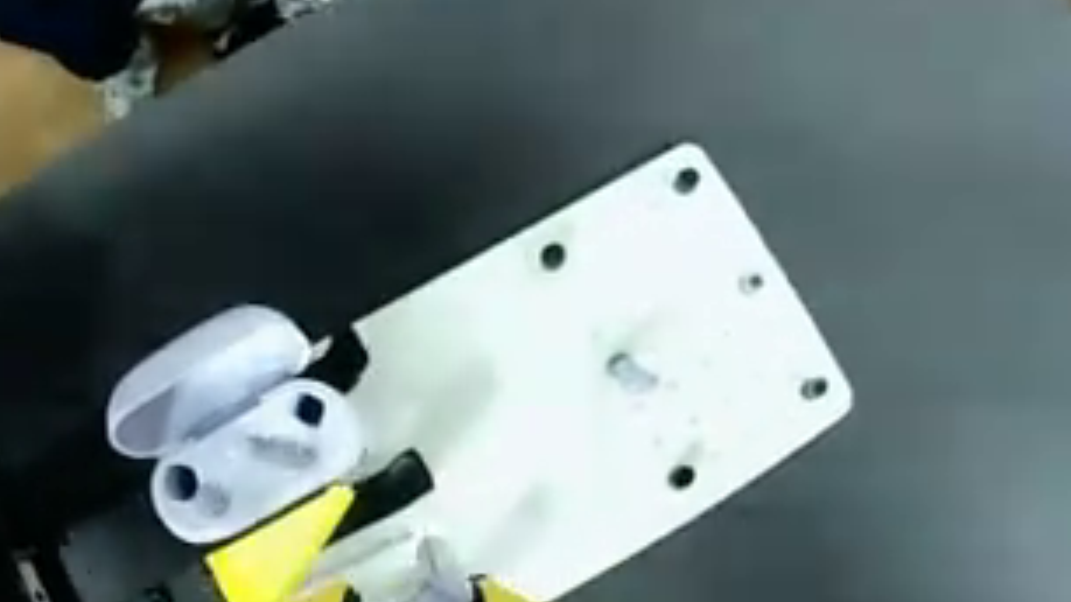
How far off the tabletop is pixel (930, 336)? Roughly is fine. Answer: ~0 cm.
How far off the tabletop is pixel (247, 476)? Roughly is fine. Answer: ~20 cm.
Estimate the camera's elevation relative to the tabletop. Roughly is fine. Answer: ~35 cm.
